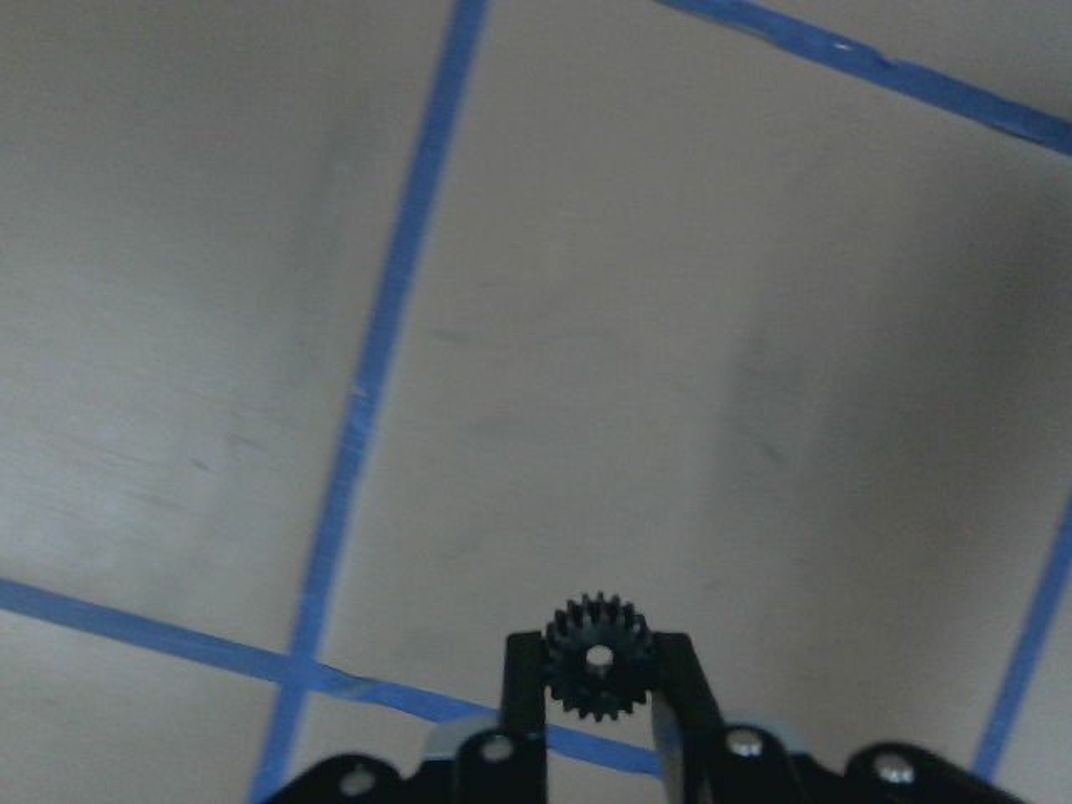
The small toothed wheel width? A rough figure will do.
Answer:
Around 19 mm, I'd say.
